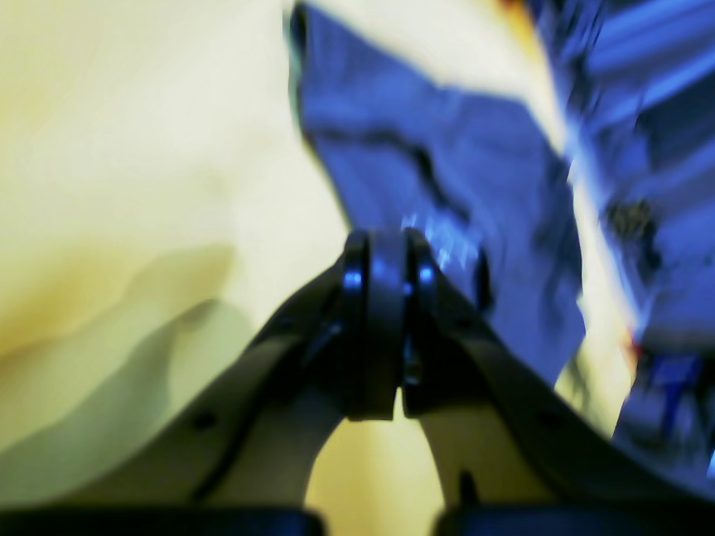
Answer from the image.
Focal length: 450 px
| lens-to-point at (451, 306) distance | 93 mm |
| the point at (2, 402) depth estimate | 105 mm |
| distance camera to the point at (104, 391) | 121 mm |
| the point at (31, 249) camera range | 119 mm |
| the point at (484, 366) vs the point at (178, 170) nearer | The point at (484, 366) |
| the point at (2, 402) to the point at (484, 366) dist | 108 mm |
